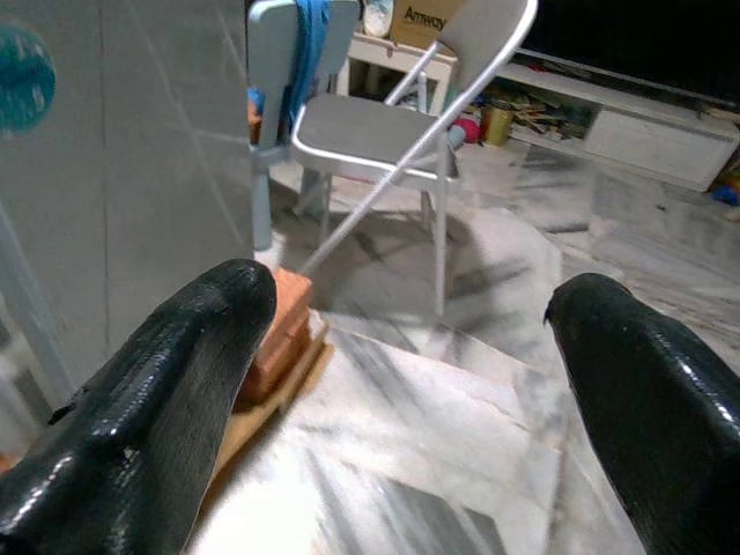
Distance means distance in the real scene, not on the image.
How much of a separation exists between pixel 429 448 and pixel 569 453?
0.30 meters

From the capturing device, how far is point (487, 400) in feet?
3.50

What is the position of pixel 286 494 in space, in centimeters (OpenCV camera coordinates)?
(-15.0, 40.4, 84.9)

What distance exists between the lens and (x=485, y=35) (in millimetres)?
977

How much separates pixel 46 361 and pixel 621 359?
1.750 ft

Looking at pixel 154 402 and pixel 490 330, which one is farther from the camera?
pixel 490 330

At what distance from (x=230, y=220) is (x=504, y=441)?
713mm

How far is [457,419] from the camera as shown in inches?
40.05

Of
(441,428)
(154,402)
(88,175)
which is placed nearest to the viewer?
(154,402)

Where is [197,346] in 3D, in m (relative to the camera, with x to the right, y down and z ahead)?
(-0.026, 0.011, 0.070)

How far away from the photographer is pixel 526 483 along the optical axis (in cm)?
92.8

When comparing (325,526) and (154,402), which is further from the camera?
(325,526)

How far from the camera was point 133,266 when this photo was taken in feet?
1.79

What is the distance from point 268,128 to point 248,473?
2.609 feet

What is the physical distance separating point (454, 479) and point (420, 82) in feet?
3.24

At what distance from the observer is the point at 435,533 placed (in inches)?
32.92

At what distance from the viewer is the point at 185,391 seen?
66 mm

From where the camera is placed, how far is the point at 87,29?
1.336 feet

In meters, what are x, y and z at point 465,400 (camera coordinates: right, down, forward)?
(0.216, 0.292, 1.057)

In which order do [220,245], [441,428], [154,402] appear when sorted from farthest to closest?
[441,428], [220,245], [154,402]

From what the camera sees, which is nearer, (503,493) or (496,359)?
(503,493)

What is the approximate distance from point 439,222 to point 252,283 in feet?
3.26

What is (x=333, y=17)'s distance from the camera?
1.14m
